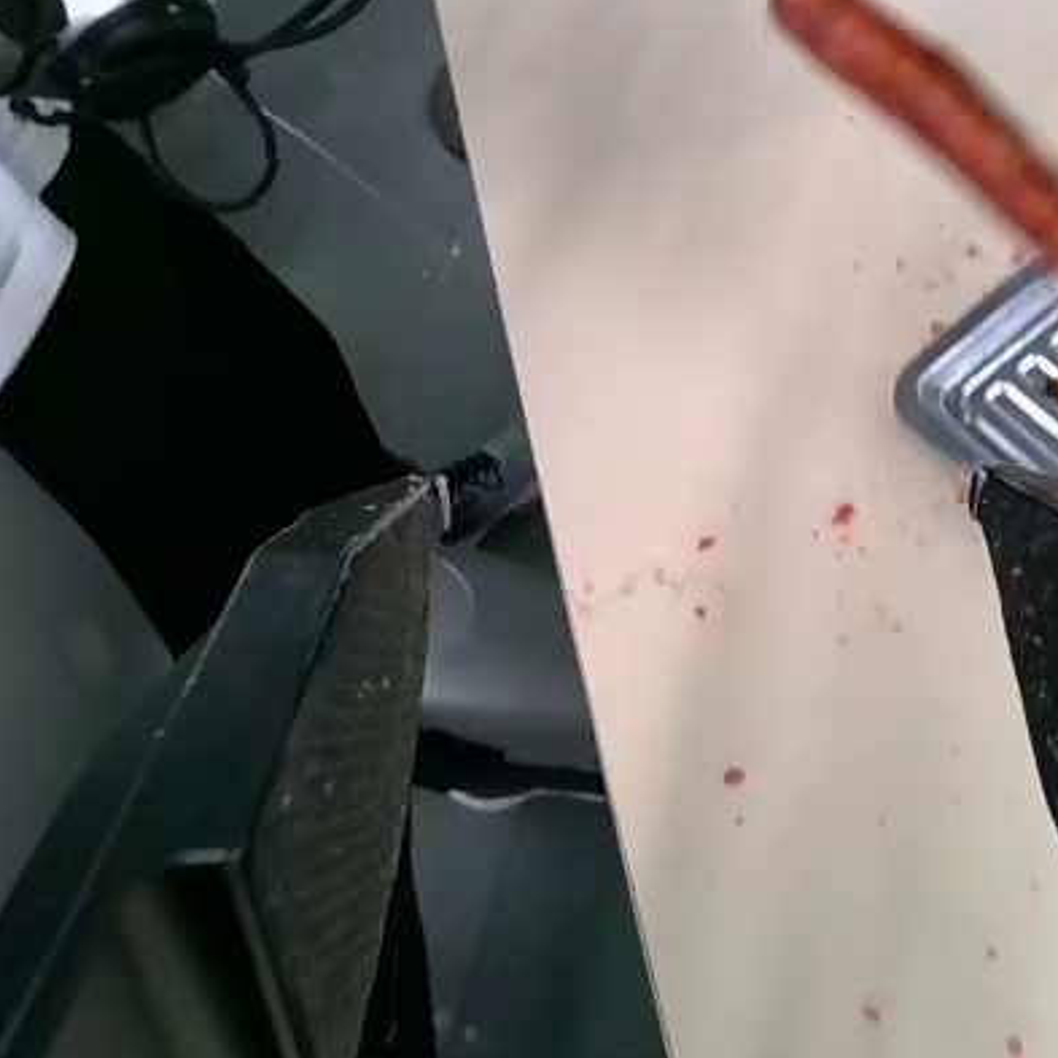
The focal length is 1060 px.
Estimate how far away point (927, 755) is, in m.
0.262
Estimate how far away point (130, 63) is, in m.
0.365
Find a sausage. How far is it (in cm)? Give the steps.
Position in the image: (870, 52)
Opposite edges: (921, 140), (972, 81)
Size in pixels = √((972 - 921)² + (140 - 81)²) = 78 px
Real size ≈ 1.4 cm
Depth = focal length × real size / size in pixels = 1060 × 1.4 / 78 = 19.0 cm
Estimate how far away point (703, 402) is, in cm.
34.4
